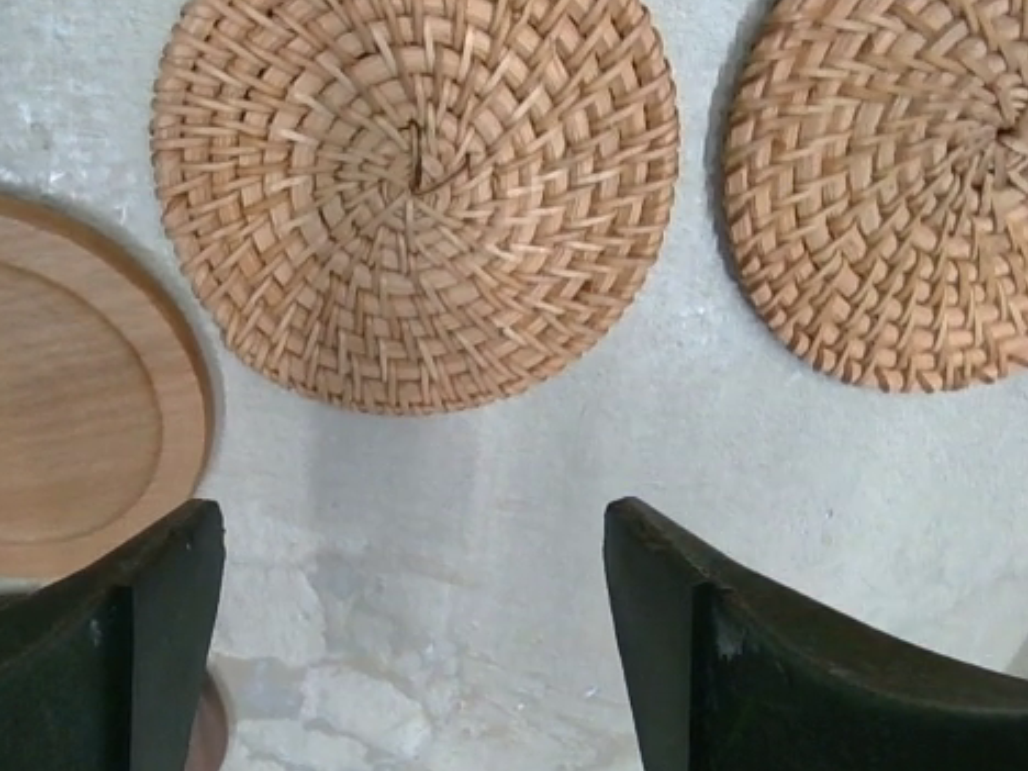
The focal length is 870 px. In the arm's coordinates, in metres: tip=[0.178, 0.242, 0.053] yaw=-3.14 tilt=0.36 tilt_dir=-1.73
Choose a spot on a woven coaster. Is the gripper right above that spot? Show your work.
Woven coaster: at (416, 124)
Where the gripper would land: (401, 398)
Gap right in the image ≈ 0.004 m
Gap up in the image ≈ 0.056 m
Image right, in the arm's axes = (cos(yaw), sin(yaw)) = (cos(-3.14), sin(-3.14)) = (-1.000, -0.002)
Image up, in the arm's axes = (-sin(yaw), cos(yaw)) = (0.002, -1.000)
Move = gap right × image right + gap up × image up = 0.004 × (-1.000, -0.002) + 0.056 × (0.002, -1.000) = (-0.004, -0.056) m
Target = tip + move = (0.178, 0.242) + (-0.004, -0.056) = (0.174, 0.186) m
Distance to move = √((-0.004)² + (-0.056)²) = 0.056 m
Lined up (within 0.02 m)? 0.056 ≥ 0.02, so no
